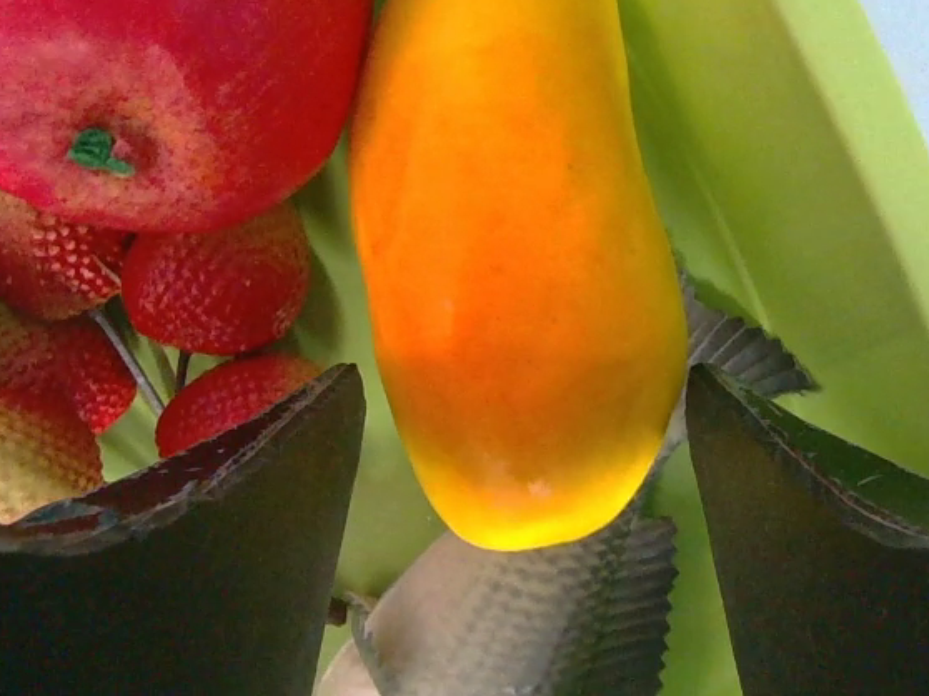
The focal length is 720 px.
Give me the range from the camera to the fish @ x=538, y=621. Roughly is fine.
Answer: approx. 6 inches
